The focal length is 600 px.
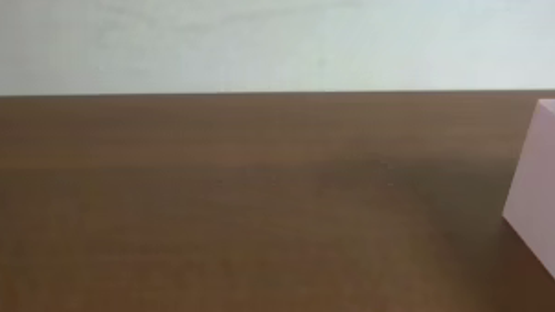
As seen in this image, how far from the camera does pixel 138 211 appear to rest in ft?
1.40

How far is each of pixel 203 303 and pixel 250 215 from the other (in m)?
0.10

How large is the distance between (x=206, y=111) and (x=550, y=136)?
30.8 centimetres

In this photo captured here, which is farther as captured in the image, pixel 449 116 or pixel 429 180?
pixel 449 116

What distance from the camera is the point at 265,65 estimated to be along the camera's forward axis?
622 millimetres

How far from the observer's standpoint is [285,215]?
0.43 meters

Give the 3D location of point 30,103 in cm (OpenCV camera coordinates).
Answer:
(-25.0, -5.3, 58.2)

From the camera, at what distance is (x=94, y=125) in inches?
21.56

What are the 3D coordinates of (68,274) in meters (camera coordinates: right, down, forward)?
(-0.132, 0.075, 0.364)

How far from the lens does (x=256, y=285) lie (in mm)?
368

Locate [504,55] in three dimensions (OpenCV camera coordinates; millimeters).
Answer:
(236, -105, 654)

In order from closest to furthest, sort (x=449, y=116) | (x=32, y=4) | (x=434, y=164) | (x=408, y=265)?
1. (x=408, y=265)
2. (x=434, y=164)
3. (x=32, y=4)
4. (x=449, y=116)

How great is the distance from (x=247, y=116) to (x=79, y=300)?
0.28 m

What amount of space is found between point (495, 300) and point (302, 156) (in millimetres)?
200

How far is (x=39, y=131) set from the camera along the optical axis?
20.89 inches

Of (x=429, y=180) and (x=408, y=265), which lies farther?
(x=429, y=180)

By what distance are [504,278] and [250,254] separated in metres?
0.16

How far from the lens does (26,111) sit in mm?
564

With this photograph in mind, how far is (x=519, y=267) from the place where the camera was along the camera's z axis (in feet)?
1.32

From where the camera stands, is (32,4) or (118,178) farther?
(32,4)

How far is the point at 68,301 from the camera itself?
1.126ft

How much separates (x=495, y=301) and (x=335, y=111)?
27.4cm

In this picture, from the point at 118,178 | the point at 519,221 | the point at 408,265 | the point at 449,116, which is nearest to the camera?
the point at 408,265
